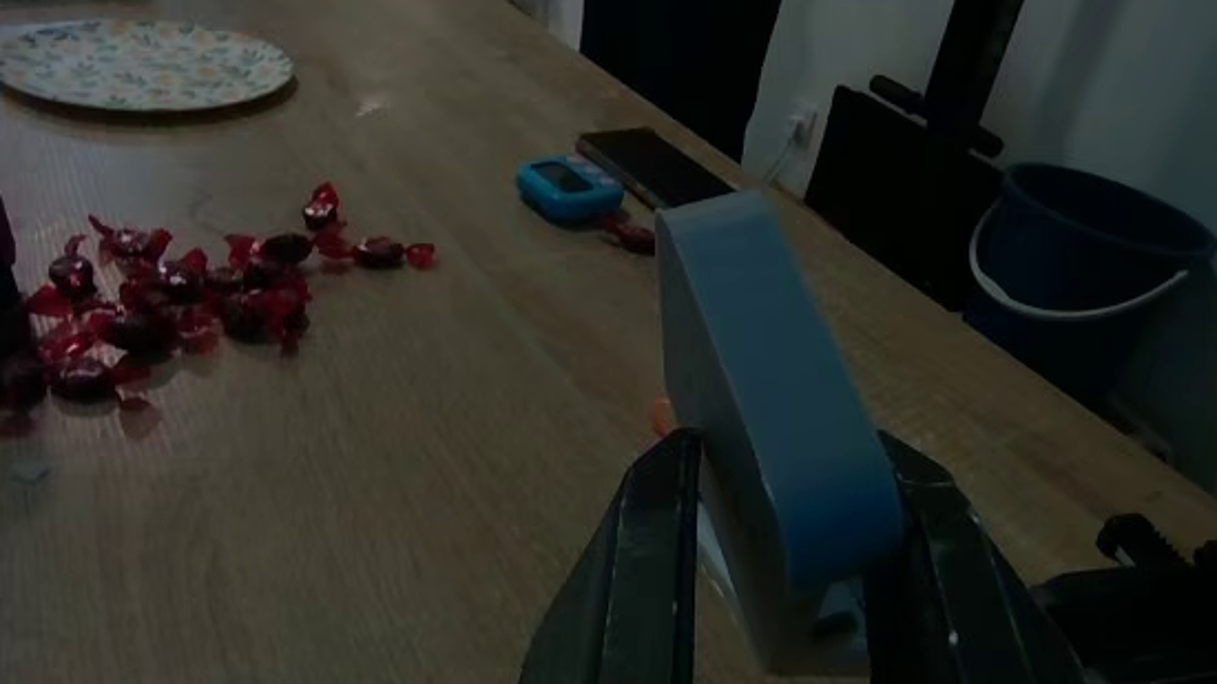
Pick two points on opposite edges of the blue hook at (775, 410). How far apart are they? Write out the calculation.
Physical span: about 5.8 cm
Edges: (728, 194), (834, 674)
Apparent span = sqrt((834 - 728)^2 + (674 - 194)^2) = 492 px
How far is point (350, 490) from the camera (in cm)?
34.8
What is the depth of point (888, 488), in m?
0.079
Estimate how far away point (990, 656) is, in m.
0.070
